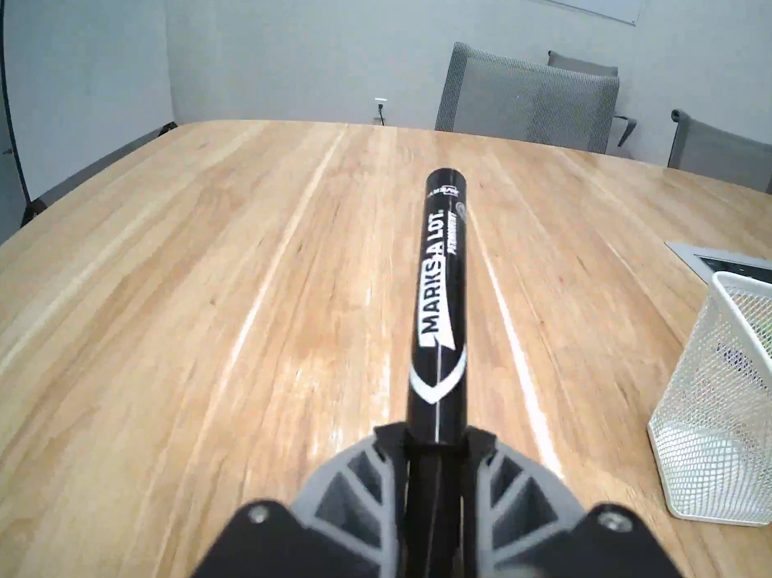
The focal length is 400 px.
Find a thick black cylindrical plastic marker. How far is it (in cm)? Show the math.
Position in the image: (438, 334)
Endpoints: (409, 384), (465, 385)
Apparent span = sqrt((465 - 409)^2 + (385 - 384)^2) = 56 px
Actual span ≈ 1.8 cm
Depth = focal length * actual span / apparent span = 400 * 1.8 / 56 = 12.9 cm
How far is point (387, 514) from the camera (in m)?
0.08
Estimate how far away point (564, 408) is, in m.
0.26
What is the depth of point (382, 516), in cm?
8.3
